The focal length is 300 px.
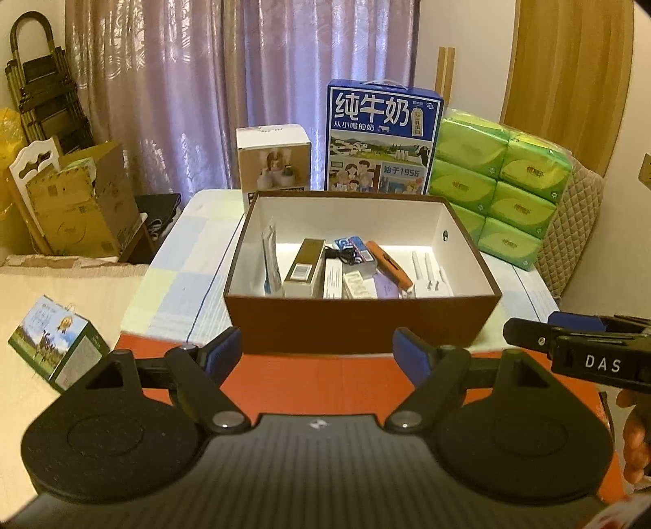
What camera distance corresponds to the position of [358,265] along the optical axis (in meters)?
0.493

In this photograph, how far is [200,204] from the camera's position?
2.245ft

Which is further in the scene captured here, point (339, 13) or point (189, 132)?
point (189, 132)

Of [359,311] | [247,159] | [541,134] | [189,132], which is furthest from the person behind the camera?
[189,132]

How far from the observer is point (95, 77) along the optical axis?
1.116m

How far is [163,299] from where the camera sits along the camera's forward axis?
0.462m

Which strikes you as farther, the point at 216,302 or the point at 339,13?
the point at 339,13

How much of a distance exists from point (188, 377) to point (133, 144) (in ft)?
5.928

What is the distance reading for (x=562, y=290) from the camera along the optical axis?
80.6 centimetres

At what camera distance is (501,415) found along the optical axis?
54mm

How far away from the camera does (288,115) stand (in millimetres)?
1356

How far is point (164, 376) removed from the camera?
85 mm

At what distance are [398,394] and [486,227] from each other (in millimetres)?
381

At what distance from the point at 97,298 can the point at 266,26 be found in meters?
1.295

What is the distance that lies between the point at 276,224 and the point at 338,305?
0.877ft

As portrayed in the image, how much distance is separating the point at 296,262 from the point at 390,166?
31.7 centimetres

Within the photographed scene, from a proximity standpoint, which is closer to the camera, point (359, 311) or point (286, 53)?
point (359, 311)

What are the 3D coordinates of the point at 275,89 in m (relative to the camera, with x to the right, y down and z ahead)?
(-0.204, -0.798, 1.265)

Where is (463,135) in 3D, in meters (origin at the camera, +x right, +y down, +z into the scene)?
(0.260, -0.221, 0.467)

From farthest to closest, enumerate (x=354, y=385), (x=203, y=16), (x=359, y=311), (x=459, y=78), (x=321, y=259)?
(x=203, y=16) → (x=459, y=78) → (x=321, y=259) → (x=354, y=385) → (x=359, y=311)

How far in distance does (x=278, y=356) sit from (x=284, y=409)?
0.261 ft

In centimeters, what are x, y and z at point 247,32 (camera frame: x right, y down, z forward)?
(-31.8, -102.1, 106.5)

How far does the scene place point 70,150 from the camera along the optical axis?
1.203 m
